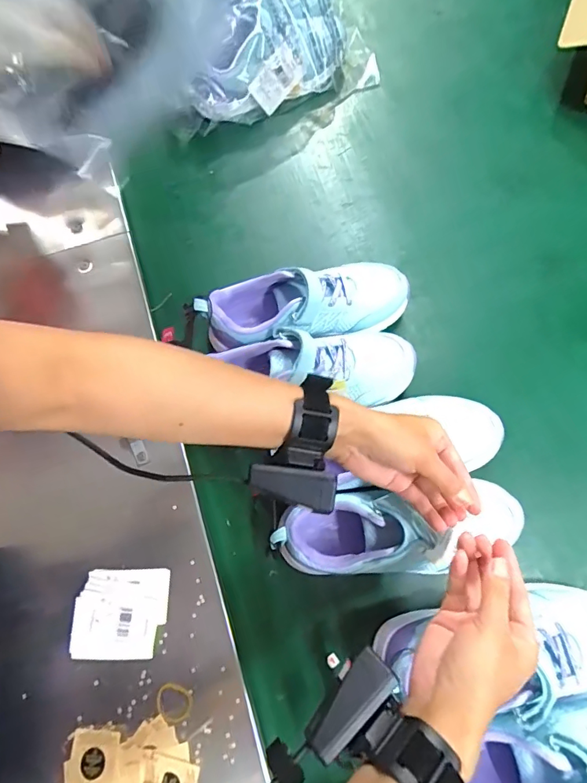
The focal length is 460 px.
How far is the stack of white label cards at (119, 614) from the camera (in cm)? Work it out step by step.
Edge pixels: (73, 614), (167, 614)
Real size across the line of sight ~ 9.1 cm
Size in the image = 167 - 73 = 94 px
Depth = focal length * real size / size in the image = 460 * 9.1 / 94 = 44.5 cm
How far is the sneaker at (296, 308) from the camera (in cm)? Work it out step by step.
Edge pixels: (207, 316), (410, 289)
Real size across the line of sight ~ 23.6 cm
Size in the image = sqrt((410 - 207)**2 + (316 - 289)**2) = 205 px
Depth = focal length * real size / size in the image = 460 * 23.6 / 205 = 53.0 cm
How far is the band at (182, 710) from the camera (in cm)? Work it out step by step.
Edge pixels: (175, 682), (175, 725)
Real size across the line of sight ~ 3.9 cm
Size in the image = 725 - 682 = 43 px
Depth = focal length * real size / size in the image = 460 * 3.9 / 43 = 41.7 cm
